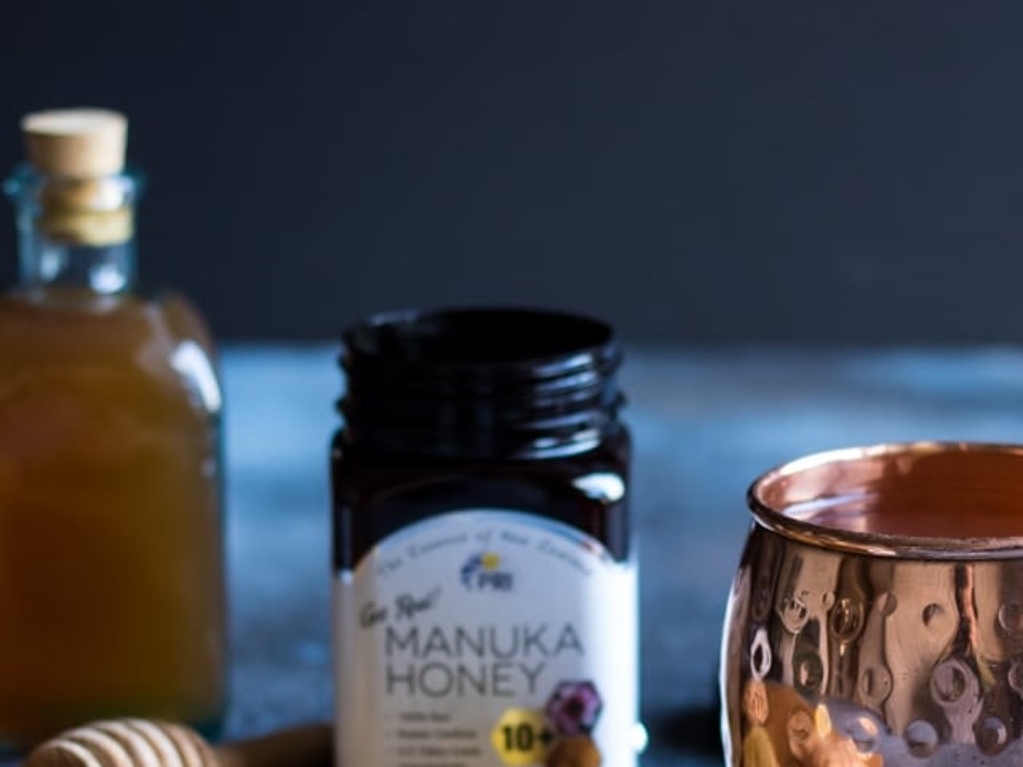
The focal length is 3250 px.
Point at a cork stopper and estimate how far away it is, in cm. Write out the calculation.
Location: (82, 174)
Edges: (64, 111), (103, 245)
Size in the image = sqrt((103 - 64)^2 + (245 - 111)^2) = 140 px
Actual size ≈ 3.5 cm
Depth = focal length * actual size / size in the image = 3250 * 3.5 / 140 = 81.2 cm
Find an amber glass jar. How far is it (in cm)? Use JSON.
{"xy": [486, 568], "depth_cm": 74.9}
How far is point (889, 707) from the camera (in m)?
0.65
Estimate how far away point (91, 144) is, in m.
0.80
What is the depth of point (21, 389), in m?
0.81
